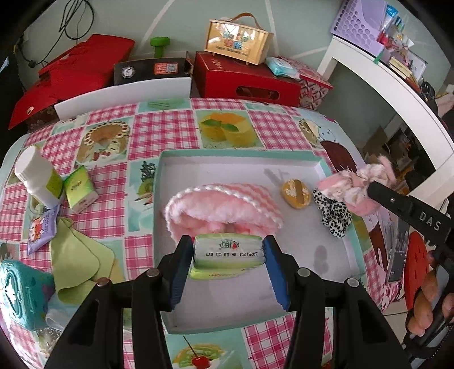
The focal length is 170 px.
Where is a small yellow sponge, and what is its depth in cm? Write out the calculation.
Pixel: (296, 193)
Endpoints: (286, 180), (305, 207)
Size in pixels = sqrt((305 - 286)^2 + (207 - 180)^2) = 33 px
Real size ≈ 5.1 cm
Distance from the camera = focal length * real size / size in pixels = 170 * 5.1 / 33 = 26.3 cm
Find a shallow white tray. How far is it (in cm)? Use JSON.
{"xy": [298, 161], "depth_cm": 30.0}
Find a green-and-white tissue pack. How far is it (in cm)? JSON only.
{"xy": [227, 255], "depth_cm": 10.4}
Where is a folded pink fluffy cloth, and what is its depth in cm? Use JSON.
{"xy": [224, 204], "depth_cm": 18.3}
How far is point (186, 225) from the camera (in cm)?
18.9
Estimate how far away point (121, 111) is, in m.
0.296
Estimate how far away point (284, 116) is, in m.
0.391
